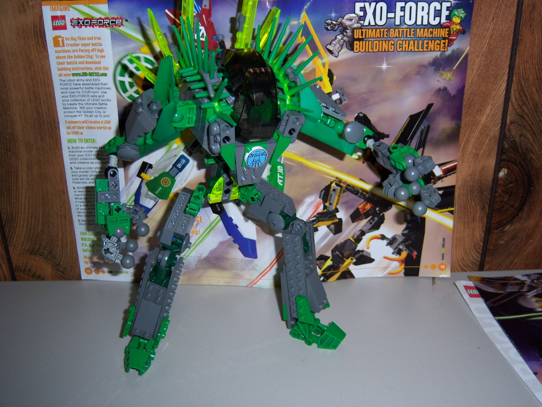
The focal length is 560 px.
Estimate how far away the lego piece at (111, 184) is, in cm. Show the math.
Endpoints: (109, 166), (109, 202)
Physical span ≈ 2.6 cm
Span in pixels = 202 - 166 = 36 px
Depth = focal length * physical span / span in pixels = 560 * 2.6 / 36 = 40.4 cm
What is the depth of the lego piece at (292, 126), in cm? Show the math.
Endpoints: (297, 111), (284, 137)
Physical span ≈ 1.9 cm
Span in pixels = sqrt((297 - 284)^2 + (137 - 111)^2) = 29 px
Depth = focal length * physical span / span in pixels = 560 * 1.9 / 29 = 36.7 cm
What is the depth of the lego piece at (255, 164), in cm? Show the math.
Endpoints: (254, 142), (254, 183)
Physical span ≈ 2.9 cm
Span in pixels = 183 - 142 = 41 px
Depth = focal length * physical span / span in pixels = 560 * 2.9 / 41 = 39.6 cm
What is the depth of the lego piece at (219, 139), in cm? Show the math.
Endpoints: (218, 118), (218, 154)
Physical span ≈ 2.3 cm
Span in pixels = 154 - 118 = 36 px
Depth = focal length * physical span / span in pixels = 560 * 2.3 / 36 = 35.8 cm
